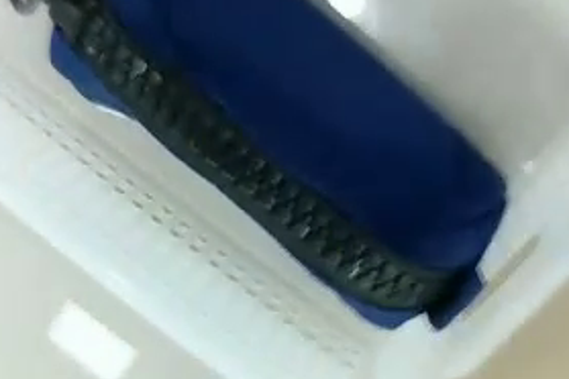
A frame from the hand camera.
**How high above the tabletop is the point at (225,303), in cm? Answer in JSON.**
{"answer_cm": 4.3}

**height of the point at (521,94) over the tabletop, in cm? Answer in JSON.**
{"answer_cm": 0.0}

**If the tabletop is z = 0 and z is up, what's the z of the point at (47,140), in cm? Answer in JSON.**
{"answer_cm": 2.9}

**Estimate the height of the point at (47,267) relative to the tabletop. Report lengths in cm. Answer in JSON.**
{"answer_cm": 0.0}

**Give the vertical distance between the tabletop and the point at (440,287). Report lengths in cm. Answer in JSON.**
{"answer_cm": 8.2}

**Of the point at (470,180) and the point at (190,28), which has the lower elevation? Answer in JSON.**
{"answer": "point at (470,180)"}

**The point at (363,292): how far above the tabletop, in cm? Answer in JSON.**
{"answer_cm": 9.2}

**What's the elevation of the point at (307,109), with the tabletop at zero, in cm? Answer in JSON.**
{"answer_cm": 6.1}

